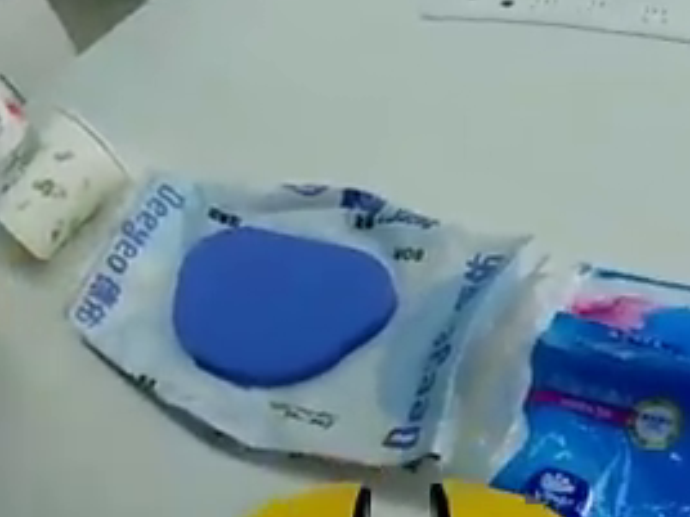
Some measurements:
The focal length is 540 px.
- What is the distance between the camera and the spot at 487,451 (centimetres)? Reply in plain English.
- Looks like 15 cm.
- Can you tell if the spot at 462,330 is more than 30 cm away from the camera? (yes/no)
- no
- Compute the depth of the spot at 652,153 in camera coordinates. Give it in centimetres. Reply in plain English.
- I'd say 23 cm.
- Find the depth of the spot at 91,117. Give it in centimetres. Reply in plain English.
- The depth is 45 cm.
